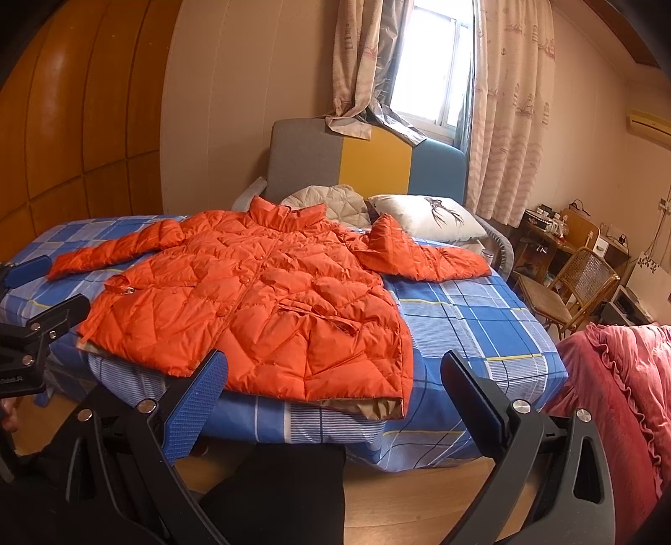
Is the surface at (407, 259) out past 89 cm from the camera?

no

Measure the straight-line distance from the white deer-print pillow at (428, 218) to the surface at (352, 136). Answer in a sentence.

Between the white deer-print pillow at (428, 218) and the surface at (352, 136), the distance is 59.3 cm.

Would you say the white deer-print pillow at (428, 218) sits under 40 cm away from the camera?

no

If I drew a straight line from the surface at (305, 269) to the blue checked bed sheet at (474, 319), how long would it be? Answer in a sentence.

distance from the surface at (305, 269) to the blue checked bed sheet at (474, 319) is roughly 37.0 cm

